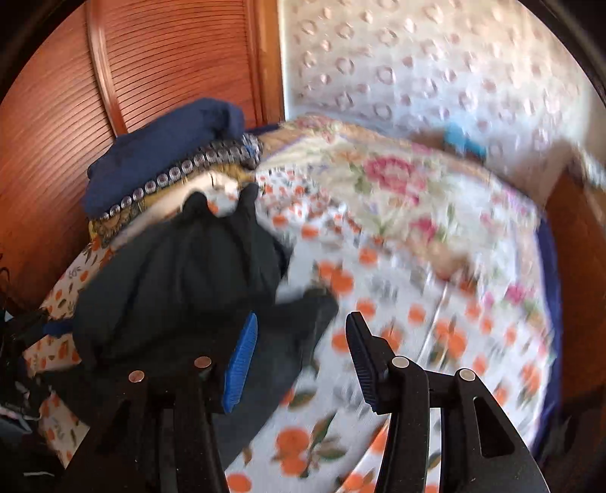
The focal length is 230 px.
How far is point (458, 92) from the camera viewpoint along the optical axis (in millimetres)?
1071

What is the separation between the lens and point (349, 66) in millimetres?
1341

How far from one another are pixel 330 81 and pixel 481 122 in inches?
46.74

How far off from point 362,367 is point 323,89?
2071 mm

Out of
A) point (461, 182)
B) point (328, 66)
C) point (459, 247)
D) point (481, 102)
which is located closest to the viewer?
point (459, 247)

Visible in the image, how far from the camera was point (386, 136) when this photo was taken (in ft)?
3.40

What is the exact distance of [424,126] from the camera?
55.65 inches

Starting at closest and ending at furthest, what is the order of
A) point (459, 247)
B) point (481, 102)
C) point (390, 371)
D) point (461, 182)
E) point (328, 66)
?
1. point (390, 371)
2. point (459, 247)
3. point (461, 182)
4. point (481, 102)
5. point (328, 66)

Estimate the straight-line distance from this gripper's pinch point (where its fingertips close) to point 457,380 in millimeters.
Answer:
86

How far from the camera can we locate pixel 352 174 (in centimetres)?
79.5

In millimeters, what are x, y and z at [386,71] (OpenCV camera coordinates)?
(591, -1323, 1243)

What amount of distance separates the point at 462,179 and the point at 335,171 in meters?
0.56

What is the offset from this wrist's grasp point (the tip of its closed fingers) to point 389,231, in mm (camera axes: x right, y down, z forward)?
(230, -104, 483)

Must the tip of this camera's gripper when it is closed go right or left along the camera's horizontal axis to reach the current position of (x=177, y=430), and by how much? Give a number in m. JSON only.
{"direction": "left", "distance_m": 0.032}

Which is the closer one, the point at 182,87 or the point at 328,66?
the point at 182,87

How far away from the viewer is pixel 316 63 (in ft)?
4.70

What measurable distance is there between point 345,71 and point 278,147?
1.18 metres

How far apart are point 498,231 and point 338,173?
61.2cm

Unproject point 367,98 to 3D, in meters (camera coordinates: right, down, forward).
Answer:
(0.485, -1.204, 1.490)

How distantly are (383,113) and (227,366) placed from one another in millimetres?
1938

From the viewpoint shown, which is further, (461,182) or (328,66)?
(328,66)

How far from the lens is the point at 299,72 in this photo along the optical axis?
155.8 cm

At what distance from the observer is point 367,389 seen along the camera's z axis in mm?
72

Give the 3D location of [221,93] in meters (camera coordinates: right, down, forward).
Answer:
(-0.334, -0.665, 0.766)

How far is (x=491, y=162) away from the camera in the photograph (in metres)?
1.24

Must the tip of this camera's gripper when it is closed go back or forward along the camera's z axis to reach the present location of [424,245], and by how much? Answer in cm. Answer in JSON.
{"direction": "forward", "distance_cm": 44.9}

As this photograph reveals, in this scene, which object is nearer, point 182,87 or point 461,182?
point 182,87
